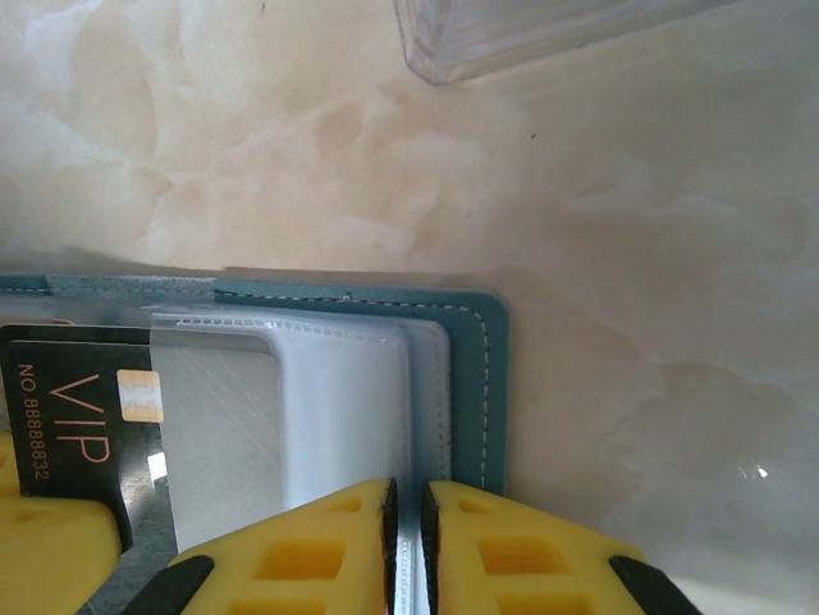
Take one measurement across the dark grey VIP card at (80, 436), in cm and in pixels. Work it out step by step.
Real size ≈ 2.7 cm
Edge pixels: (13, 438), (142, 436)
Size in pixels = √((142 - 13)² + (438 - 436)²) = 129 px
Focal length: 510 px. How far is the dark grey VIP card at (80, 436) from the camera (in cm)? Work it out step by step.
Depth = focal length × real size / size in pixels = 510 × 2.7 / 129 = 10.7 cm
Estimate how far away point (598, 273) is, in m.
0.079
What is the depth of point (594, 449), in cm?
8.7
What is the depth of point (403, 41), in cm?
7.9
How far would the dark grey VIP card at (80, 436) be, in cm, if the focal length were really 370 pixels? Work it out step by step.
Depth = focal length × real size / size in pixels = 370 × 2.7 / 129 = 7.7 cm
